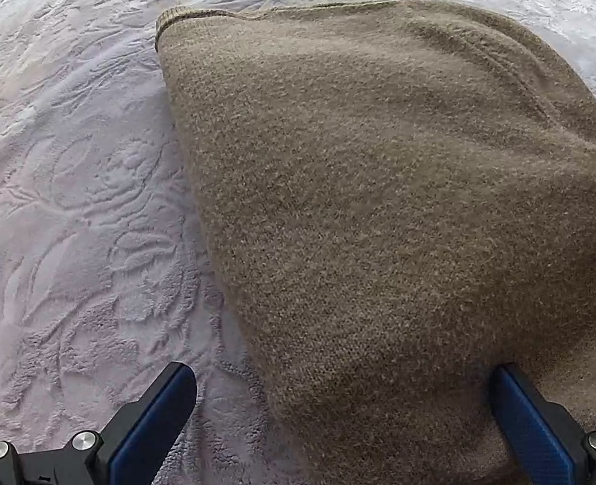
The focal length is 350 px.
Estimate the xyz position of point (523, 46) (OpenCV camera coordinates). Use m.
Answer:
(0.128, -0.119, 0.153)

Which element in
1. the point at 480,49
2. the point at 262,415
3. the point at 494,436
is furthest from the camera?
the point at 480,49

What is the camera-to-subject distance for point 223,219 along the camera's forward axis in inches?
4.08

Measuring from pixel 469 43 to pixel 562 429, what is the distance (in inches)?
6.71

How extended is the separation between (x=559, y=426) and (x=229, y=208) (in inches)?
4.31

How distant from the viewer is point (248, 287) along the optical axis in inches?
3.73

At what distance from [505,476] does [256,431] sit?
0.087 metres

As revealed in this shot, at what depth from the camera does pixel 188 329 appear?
131 millimetres

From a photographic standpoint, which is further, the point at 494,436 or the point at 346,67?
the point at 346,67

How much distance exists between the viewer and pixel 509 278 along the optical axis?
93 millimetres

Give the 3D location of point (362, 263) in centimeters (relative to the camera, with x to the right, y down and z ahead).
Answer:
(1.7, 0.6, 9.3)

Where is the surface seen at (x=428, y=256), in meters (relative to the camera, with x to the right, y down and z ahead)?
(0.036, 0.004, 0.093)

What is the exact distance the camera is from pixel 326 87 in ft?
0.401

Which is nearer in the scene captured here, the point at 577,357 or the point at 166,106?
the point at 577,357

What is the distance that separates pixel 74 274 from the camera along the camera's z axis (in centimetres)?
14.3

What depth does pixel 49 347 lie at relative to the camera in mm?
126

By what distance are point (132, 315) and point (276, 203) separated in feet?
0.268

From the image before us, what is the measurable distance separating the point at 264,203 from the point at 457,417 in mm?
84

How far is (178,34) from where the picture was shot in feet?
0.479

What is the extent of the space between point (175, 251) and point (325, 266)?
3.18 inches

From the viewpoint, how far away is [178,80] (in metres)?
0.128

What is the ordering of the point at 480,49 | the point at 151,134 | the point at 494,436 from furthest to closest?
the point at 151,134, the point at 480,49, the point at 494,436

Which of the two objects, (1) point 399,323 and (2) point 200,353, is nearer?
(1) point 399,323
